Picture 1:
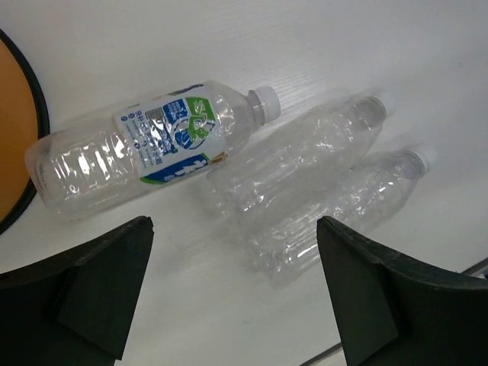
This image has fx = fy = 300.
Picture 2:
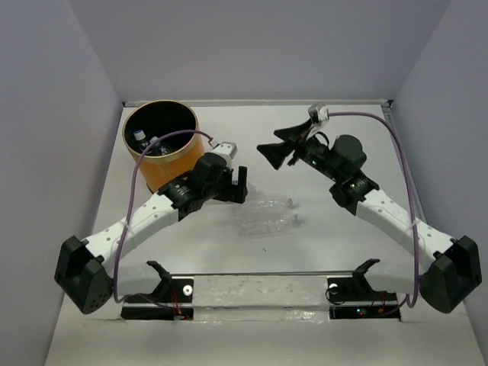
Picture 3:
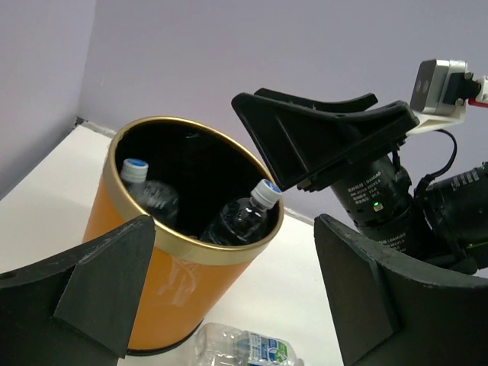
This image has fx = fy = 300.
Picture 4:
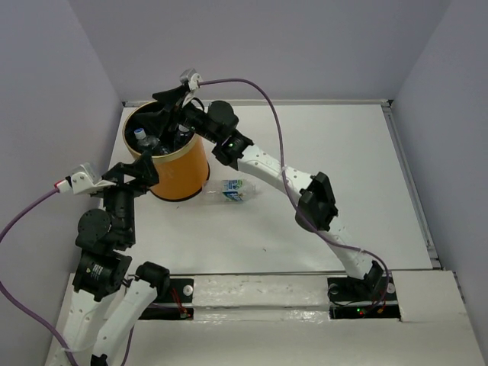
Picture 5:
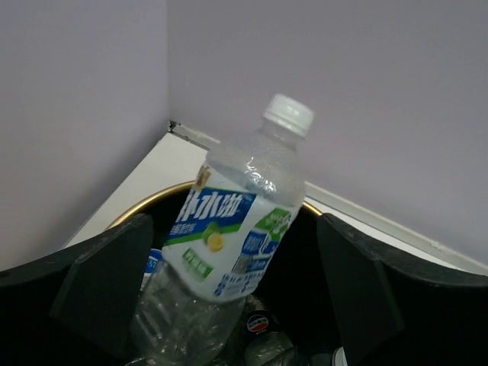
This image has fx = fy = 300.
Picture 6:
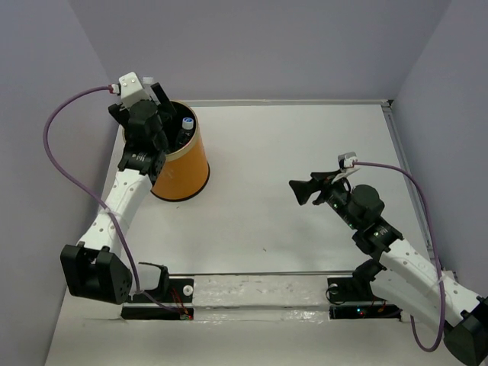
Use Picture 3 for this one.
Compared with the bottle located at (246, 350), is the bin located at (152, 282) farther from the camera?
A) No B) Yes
A)
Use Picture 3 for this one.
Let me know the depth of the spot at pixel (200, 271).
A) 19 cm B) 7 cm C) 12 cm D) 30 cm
D)
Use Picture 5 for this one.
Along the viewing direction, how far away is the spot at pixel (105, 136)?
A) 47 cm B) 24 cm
A)
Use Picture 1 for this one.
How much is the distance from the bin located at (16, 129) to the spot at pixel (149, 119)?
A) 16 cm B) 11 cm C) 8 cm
B)
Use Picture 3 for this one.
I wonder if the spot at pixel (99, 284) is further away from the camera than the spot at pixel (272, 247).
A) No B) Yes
A)
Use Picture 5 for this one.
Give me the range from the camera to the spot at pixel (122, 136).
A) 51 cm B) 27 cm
A)
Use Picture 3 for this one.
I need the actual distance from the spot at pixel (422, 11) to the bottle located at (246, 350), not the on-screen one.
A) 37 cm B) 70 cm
B)
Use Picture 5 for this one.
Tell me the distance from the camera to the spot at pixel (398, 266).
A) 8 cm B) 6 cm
A)
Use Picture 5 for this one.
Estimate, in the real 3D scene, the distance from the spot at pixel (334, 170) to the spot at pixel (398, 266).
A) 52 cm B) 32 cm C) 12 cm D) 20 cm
A)
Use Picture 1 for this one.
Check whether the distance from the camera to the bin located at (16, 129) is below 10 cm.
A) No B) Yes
A)
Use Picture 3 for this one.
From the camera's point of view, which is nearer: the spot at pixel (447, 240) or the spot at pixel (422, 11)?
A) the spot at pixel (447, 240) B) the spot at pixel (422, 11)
A)
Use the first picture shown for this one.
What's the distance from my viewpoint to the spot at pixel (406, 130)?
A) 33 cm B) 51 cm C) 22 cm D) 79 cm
A)
